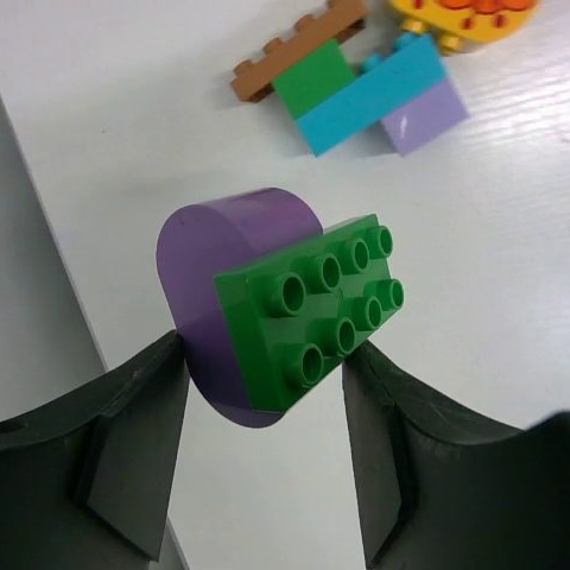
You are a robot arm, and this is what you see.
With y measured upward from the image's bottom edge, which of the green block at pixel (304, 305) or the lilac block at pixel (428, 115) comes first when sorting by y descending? the lilac block
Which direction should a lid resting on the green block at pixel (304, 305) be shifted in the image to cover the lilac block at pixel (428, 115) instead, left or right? right
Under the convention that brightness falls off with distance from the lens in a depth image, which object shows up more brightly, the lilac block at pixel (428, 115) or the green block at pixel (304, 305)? the green block
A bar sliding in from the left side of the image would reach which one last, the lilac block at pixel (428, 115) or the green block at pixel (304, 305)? the lilac block
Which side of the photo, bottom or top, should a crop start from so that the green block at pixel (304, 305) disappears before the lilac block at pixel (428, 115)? bottom
